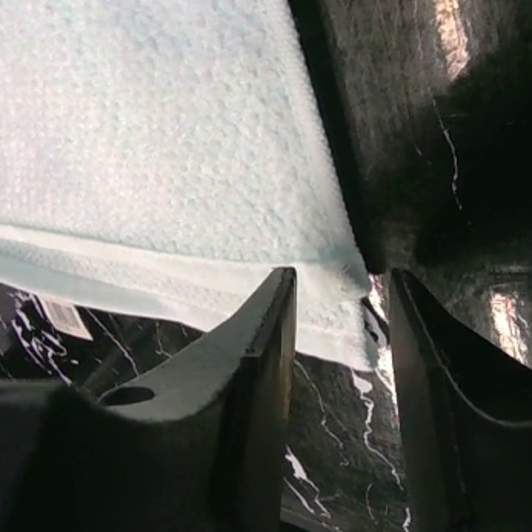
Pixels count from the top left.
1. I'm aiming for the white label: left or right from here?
Left.
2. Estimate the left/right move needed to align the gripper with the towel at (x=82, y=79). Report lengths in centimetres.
7.6 centimetres to the left.
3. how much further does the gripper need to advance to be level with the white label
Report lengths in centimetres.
6.3 centimetres.
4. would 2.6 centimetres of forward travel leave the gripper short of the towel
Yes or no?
Yes.
